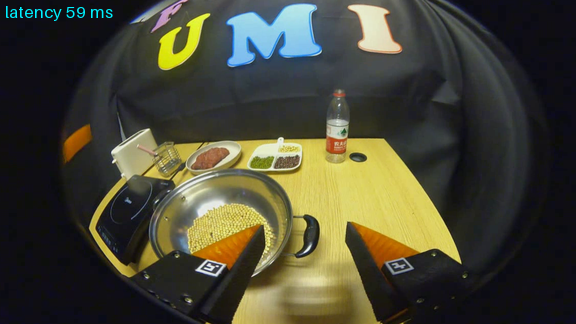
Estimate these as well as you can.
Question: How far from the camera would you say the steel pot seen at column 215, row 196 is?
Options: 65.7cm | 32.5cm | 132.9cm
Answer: 32.5cm

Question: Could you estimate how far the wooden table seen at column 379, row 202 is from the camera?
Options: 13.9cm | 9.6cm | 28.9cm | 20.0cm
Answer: 28.9cm

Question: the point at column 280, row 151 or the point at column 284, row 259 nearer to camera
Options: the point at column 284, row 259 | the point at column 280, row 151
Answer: the point at column 284, row 259

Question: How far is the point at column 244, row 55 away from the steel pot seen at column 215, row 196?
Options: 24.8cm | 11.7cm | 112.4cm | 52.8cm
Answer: 52.8cm

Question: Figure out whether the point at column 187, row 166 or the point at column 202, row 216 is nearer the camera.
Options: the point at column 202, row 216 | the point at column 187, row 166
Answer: the point at column 202, row 216

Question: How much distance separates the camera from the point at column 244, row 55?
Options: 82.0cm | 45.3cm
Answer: 45.3cm

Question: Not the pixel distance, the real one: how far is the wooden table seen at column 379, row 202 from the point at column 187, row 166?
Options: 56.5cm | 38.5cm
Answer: 56.5cm

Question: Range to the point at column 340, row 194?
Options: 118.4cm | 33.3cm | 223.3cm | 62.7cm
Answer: 33.3cm

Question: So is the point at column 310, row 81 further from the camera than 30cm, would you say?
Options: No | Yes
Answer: Yes

